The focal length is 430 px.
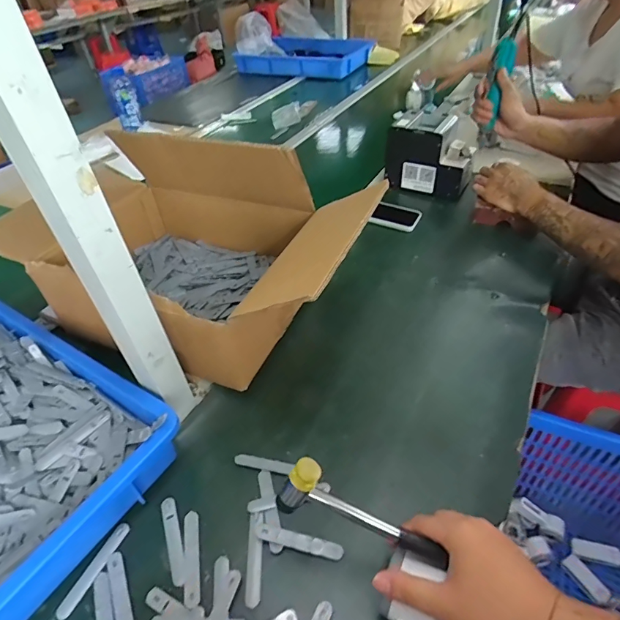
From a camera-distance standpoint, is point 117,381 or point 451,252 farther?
point 451,252

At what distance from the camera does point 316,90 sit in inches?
71.94

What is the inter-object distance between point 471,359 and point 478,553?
33.4cm

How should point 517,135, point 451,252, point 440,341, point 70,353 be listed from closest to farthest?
point 70,353 → point 440,341 → point 451,252 → point 517,135

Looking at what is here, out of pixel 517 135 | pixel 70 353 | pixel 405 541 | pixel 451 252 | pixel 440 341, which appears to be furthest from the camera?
pixel 517 135

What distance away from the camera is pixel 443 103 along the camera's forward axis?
58.28 inches

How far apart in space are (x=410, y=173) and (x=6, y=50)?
33.43 inches

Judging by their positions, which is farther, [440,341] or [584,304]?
[584,304]

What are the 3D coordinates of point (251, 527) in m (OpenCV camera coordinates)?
(-0.065, 0.242, 0.475)

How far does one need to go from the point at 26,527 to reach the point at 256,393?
300 mm

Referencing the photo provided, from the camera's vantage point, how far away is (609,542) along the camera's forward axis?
3.618 feet

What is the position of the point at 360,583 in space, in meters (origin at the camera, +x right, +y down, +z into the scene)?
(0.052, 0.282, 0.439)

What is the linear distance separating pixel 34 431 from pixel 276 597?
360 millimetres

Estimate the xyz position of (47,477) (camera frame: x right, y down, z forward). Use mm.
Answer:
(-307, 196, 500)

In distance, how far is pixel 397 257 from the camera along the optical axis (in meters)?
0.842

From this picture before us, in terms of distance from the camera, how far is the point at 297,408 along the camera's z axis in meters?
0.588

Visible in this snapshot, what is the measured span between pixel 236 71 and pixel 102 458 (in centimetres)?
199.1

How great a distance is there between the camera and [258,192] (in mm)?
681

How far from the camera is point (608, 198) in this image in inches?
53.87

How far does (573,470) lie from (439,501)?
0.720 meters

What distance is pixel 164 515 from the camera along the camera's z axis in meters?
0.494

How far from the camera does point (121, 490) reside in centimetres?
45.9

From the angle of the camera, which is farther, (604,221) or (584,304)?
(584,304)
